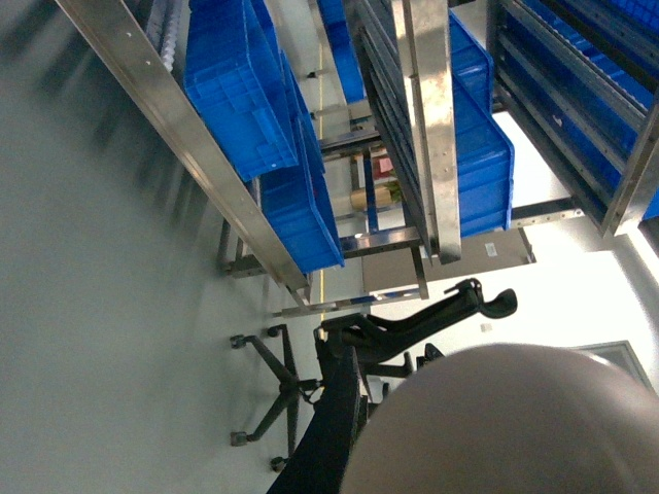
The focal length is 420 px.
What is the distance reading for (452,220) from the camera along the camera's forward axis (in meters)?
1.247

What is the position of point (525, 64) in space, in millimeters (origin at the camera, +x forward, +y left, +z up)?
(1553, -699, 730)

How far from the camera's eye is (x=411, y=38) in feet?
2.625

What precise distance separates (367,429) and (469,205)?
122.4cm

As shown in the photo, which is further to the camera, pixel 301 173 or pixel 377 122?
pixel 377 122

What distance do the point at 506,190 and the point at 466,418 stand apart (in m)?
1.222

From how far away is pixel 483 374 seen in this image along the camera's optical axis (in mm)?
79

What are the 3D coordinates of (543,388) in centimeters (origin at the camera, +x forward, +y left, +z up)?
(7.3, -3.6, -2.3)

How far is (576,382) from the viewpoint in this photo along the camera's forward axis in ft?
0.237

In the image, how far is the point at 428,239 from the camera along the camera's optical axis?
1338 mm

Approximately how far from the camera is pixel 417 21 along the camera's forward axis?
0.763 meters

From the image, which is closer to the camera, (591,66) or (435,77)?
(435,77)

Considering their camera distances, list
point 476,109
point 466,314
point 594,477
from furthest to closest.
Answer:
point 466,314 → point 476,109 → point 594,477

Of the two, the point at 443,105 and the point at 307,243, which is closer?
the point at 443,105

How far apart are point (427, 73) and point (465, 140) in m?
0.328

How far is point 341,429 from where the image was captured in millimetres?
96

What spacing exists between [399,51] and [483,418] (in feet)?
2.697

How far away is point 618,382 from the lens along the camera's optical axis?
73 mm

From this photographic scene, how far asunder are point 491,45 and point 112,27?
1.491 metres

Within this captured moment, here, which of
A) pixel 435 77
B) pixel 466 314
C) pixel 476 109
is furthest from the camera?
pixel 466 314

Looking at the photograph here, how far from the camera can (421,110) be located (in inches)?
36.52

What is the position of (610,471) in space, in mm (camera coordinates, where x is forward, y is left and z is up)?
(62, -40, -32)
